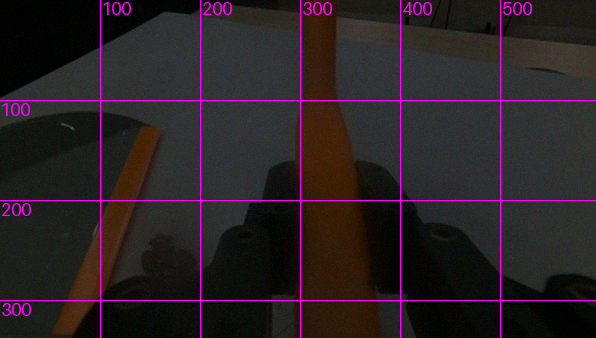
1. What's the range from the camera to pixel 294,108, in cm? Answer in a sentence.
In this image, the depth of pixel 294,108 is roughly 28.0 centimeters.
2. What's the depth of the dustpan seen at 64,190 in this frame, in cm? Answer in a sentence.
The dustpan seen at 64,190 sits 24.9 centimeters from the camera.
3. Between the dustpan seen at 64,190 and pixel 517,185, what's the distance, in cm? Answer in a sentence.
The Euclidean distance from the dustpan seen at 64,190 to pixel 517,185 measures 33.7 centimeters.
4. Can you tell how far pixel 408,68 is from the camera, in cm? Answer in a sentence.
The estimated depth of pixel 408,68 from the camera is 29.7 centimeters.
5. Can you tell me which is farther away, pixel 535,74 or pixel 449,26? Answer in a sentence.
Of pixel 535,74 and pixel 449,26, the one with the larger depth is pixel 449,26.
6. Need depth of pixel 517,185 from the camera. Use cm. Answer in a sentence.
The distance from the camera to pixel 517,185 is 19.2 centimeters.
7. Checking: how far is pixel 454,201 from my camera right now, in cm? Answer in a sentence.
From the viewpoint of this photo, pixel 454,201 is 19.0 centimeters away.
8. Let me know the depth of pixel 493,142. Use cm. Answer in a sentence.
Relative to the camera, pixel 493,142 sits at a depth of 21.8 centimeters.
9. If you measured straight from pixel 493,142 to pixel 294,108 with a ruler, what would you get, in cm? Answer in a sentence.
The distance from pixel 493,142 to pixel 294,108 is 16.1 centimeters.
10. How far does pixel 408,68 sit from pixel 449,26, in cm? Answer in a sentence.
As the crow flies, pixel 449,26 to pixel 408,68 is 119.6 centimeters.
